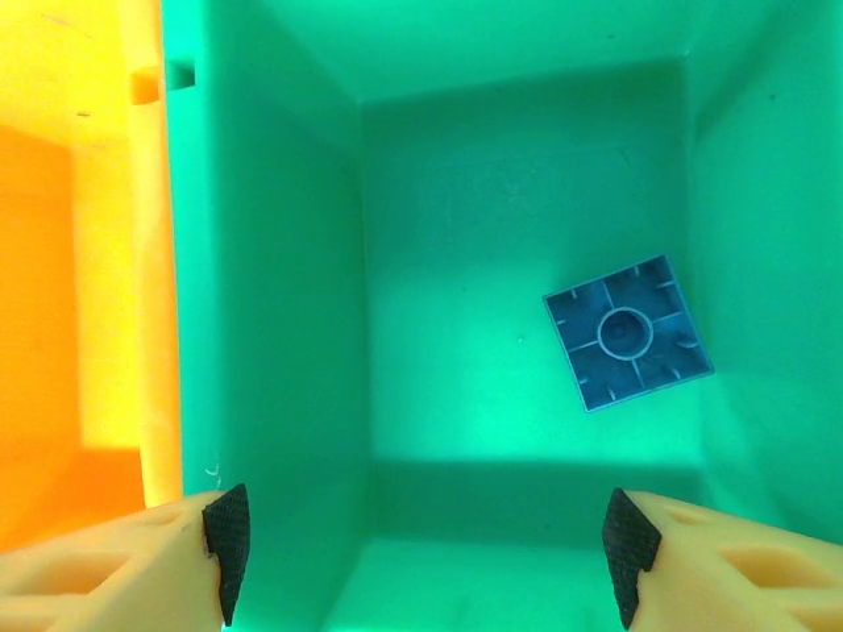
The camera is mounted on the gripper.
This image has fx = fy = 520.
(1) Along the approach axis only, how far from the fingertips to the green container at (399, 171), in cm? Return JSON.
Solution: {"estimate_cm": 10.2}
